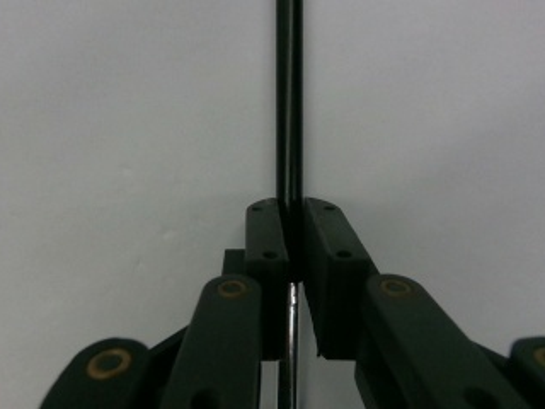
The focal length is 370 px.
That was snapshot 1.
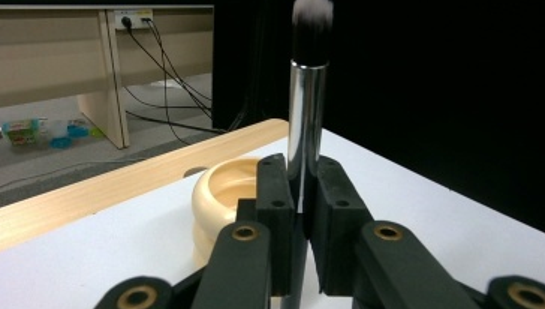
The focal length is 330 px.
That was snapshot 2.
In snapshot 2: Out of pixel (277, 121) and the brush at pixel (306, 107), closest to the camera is the brush at pixel (306, 107).
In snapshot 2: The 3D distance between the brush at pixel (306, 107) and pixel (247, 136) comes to 20 inches.
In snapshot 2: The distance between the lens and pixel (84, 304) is 10 inches.
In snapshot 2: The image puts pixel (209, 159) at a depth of 20 inches.
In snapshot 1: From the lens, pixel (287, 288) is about 3 inches away.
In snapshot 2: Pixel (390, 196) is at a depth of 17 inches.
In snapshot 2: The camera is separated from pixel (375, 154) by 21 inches.
